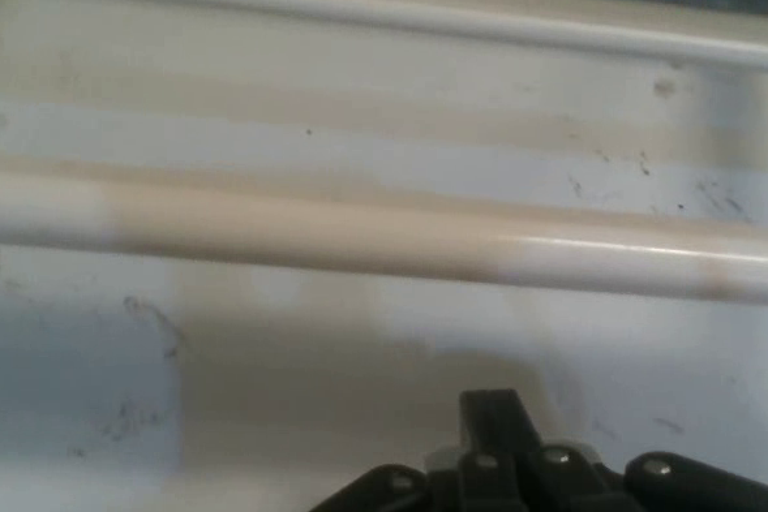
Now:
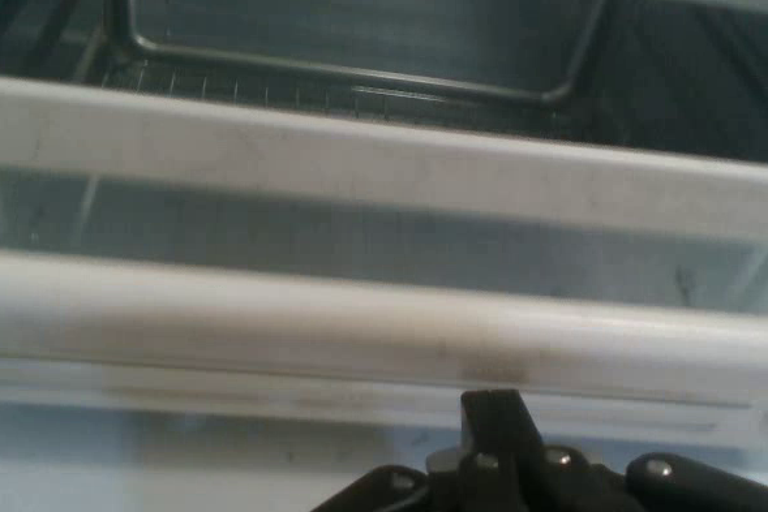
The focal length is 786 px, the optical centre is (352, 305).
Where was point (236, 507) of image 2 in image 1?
[276, 21]
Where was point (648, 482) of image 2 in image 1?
on the gripper
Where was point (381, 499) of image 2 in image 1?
on the gripper
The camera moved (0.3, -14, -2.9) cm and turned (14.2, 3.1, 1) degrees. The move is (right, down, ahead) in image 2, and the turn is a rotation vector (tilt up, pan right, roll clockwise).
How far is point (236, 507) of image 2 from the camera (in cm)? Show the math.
Same point in image 1: (276, 21)
Lens distortion: small
With the camera's turn undone = (276, 21) rotated by (-14.2, -3.1, -1) degrees = (235, 228)
Parallax in y = 228 - 507 = -279 px
Pixels from centre = 228 - 305 = -77 px
Depth = (focal length · move down - pixels from centre · move ahead) / parallax = (786 · (-14) - (-77) · (-2.9)) / (-279) = (-11004 - 223.3) / (-279) = -11227.3 / (-279) = 40.2 cm
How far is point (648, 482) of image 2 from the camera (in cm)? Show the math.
Same point in image 1: it moves with the camera, so can't triangulate
Depth ≈ 13.3 cm
